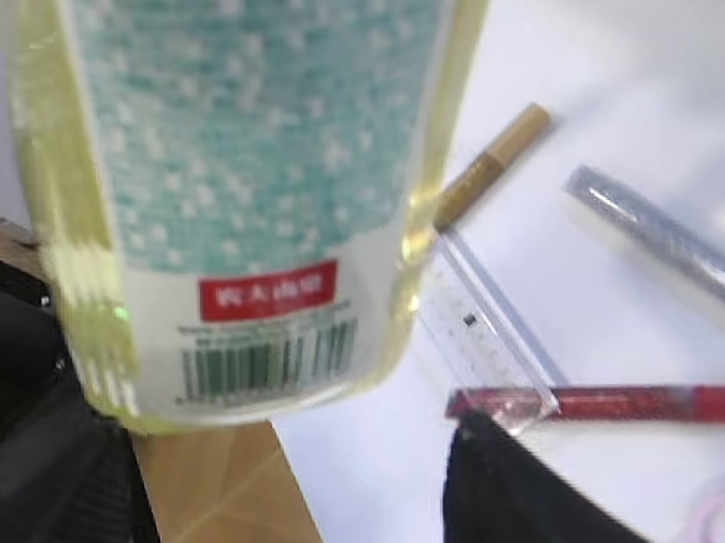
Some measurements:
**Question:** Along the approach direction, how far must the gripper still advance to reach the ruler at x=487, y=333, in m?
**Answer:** 0.198m.

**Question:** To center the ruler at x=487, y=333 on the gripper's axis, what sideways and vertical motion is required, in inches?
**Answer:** 3.9in right / 3.5in down.

